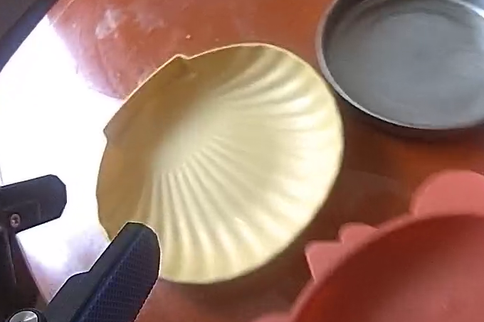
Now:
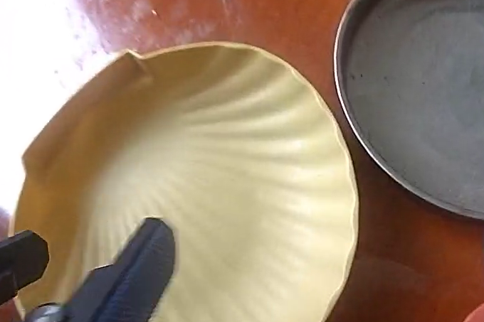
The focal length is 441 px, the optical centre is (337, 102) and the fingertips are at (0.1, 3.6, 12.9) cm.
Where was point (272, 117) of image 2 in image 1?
[282, 88]
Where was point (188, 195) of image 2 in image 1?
[226, 146]
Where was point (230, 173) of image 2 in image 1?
[255, 128]
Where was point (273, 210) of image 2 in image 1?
[287, 147]
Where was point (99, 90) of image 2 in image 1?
[157, 84]
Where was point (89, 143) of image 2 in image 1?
[152, 120]
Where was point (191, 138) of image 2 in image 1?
[226, 110]
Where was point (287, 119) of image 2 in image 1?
[292, 88]
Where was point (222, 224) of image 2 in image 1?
[251, 160]
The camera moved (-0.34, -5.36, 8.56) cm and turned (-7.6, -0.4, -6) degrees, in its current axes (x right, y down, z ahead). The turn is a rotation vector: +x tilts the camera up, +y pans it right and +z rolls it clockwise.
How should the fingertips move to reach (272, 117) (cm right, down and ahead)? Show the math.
Same point in image 1: (282, 88)
Lens distortion: small
Without the rotation = (282, 88) rotated by (7.6, 0.4, 6) degrees = (289, 23)
Disparity in y = 23 - 117 = -94 px
Pixels from centre = 23 - 102 = -79 px
Depth = (focal length × move down - pixels from centre × move ahead) / disparity = (441 × (-5.36) - (-79) × 8.56) / (-94) = (-2363.76 - (-676.24)) / (-94) = -1687.52 / (-94) = 18.0 cm
Right of the camera = (x - centre x) × depth / focal length = (272 - 337) × 18.0 / 441 = -2.7 cm
Down from the camera = (y - centre y) × depth / focal length = (117 - 102) × 18.0 / 441 = 0.6 cm
From the fingertips = (right, down, depth) - fingertips = (-2.7, 0.6, 18.0) - (0.1, 3.6, 12.9) = (-2.8, -3.0, 5.1) cm
Would closing now pinch that exact spot? no
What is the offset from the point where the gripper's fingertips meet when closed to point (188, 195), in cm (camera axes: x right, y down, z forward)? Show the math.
Same point in image 1: (226, 146)
Lens distortion: large, but it has little effect on this depth
Without the rotation = (226, 146) rotated by (7.6, 0.4, 6) degrees = (229, 76)
Disparity in y = 76 - 195 = -119 px
Pixels from centre = 76 - 102 = -26 px
Depth = (focal length × move down - pixels from centre × move ahead) / disparity = (441 × (-5.36) - (-26) × 8.56) / (-119) = (-2363.76 - (-222.56)) / (-119) = -2141.2 / (-119) = 18.0 cm
Right of the camera ≈ -6.5 cm
Down from the camera ≈ 4.0 cm
From the fingertips = (right, down, depth) - fingertips = (-6.5, 4.0, 18.0) - (0.1, 3.6, 12.9) = (-6.6, 0.4, 5.1) cm
Would closing now pinch that exact spot? no
